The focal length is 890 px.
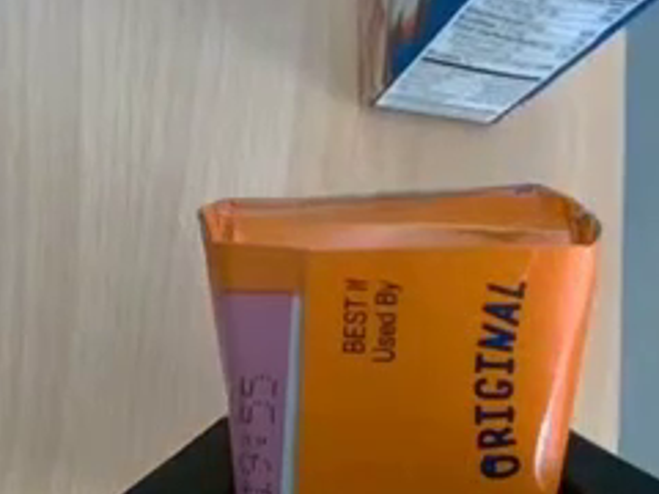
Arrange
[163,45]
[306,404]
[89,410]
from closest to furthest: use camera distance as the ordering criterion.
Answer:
[306,404] < [89,410] < [163,45]

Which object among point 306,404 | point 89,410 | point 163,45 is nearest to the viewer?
point 306,404

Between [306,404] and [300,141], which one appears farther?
[300,141]

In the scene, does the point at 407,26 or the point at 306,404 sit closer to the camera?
the point at 306,404

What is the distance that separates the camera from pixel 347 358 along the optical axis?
8.1cm

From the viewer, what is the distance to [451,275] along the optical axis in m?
0.08

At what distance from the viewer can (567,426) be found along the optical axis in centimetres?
8.4

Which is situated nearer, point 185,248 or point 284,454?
point 284,454

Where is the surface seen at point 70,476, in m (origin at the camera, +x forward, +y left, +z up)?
(0.206, 0.062, -0.054)

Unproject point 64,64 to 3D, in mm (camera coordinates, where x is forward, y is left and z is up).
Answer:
(232, 69, 47)

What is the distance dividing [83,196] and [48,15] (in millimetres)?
50

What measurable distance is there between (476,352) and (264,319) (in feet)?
0.06

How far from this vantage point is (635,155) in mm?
1585

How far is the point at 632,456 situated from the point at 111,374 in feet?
4.49

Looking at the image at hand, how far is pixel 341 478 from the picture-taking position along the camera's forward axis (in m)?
0.08

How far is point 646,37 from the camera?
1.67m

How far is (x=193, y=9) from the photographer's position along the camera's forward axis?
0.811ft

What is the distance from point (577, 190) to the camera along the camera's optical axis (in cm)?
27.4

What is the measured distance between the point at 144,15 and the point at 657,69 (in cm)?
157.1

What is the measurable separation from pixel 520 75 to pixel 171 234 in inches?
3.86

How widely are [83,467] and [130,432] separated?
1.4 cm

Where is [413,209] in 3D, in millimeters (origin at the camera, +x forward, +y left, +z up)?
(86, -8, 3)

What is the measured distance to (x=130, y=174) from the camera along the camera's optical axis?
0.753 feet
